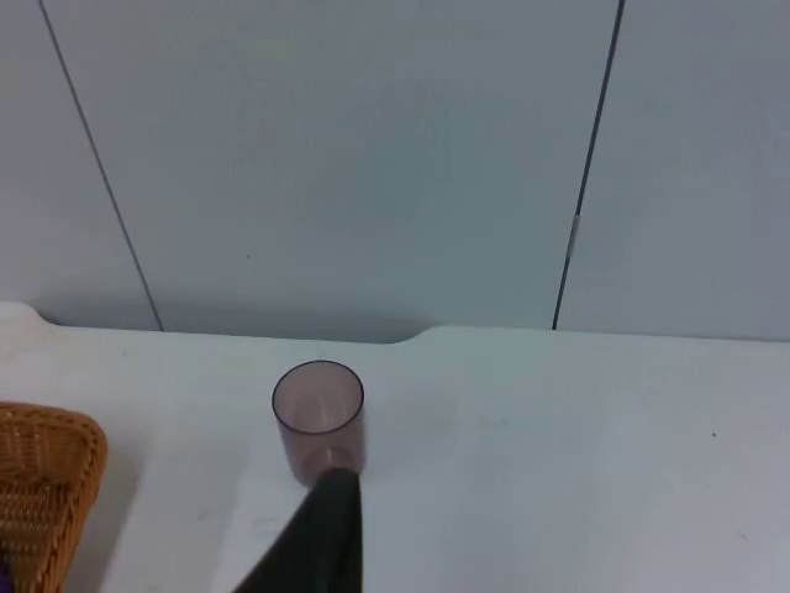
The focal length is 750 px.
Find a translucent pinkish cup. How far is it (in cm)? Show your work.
Position in the image: (319, 395)
Endpoints: (280, 431), (361, 410)
Size in pixels = sqrt((361 - 280)^2 + (431 - 410)^2) = 84 px
Physical size: about 6.4 cm
Depth = focal length * physical size / size in pixels = 750 * 6.4 / 84 = 57.1 cm
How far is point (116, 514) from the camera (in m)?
0.617
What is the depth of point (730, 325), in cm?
71.7
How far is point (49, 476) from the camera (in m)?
0.604
